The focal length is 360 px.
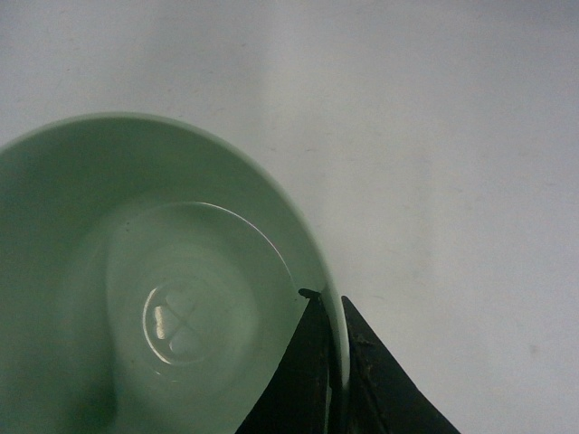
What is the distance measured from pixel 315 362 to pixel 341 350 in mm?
11

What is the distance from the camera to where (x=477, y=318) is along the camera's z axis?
0.161m

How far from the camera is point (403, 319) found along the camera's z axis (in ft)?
0.512

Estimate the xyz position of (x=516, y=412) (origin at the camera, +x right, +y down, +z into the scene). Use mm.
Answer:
(94, 81, 155)

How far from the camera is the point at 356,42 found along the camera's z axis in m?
0.200

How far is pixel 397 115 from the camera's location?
0.619 ft

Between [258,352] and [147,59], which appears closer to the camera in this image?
[258,352]

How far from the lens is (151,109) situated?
0.561 feet

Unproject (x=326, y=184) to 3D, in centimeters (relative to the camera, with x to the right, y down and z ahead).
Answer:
(1.4, -1.9, 17.1)

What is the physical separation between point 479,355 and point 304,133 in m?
0.129

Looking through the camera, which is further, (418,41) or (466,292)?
(418,41)

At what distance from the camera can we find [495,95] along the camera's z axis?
0.657ft

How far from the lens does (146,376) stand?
0.124 meters

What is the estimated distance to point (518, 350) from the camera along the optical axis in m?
0.159

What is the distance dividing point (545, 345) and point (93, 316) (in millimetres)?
187

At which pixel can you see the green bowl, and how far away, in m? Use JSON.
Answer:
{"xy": [163, 297], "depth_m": 0.126}

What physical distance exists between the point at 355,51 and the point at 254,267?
0.459ft

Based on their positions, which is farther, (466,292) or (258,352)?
(466,292)
